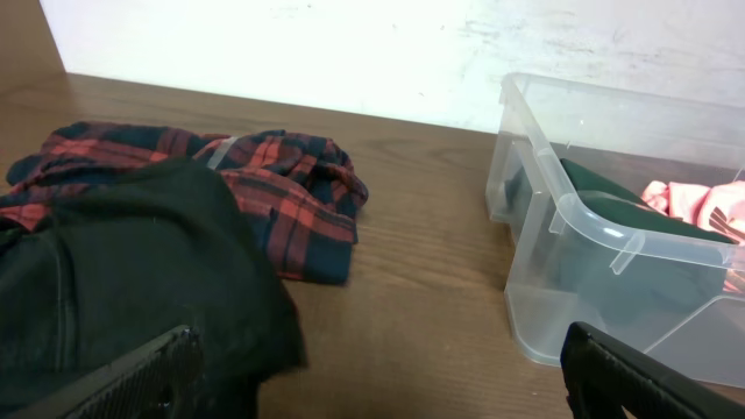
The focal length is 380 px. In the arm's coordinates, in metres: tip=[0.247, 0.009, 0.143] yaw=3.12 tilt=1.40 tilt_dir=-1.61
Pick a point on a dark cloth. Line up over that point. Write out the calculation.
Dark cloth: at (298, 190)
Where the gripper would land: below the picture
Gap right in the picture ~ -0.052 m
Gap up in the picture ~ 0.203 m
Picture right, in the arm's axes = (cos(yaw), sin(yaw)) = (cos(3.12), sin(3.12)) = (-1.000, 0.022)
Picture up, in the arm's axes = (-sin(yaw), cos(yaw)) = (-0.022, -1.000)
Move = gap right * picture right + gap up * picture up = -0.052 * (-1.000, 0.022) + 0.203 * (-0.022, -1.000) = (0.048, -0.204) m
Goal = tip + move = (0.247, 0.009) + (0.048, -0.204) = (0.295, -0.195) m
Length of the move = sqrt(0.048**2 + (-0.204)**2) = 0.210 m
Lined up before moving (within 0.02 m)? 0.210 >= 0.02, so no
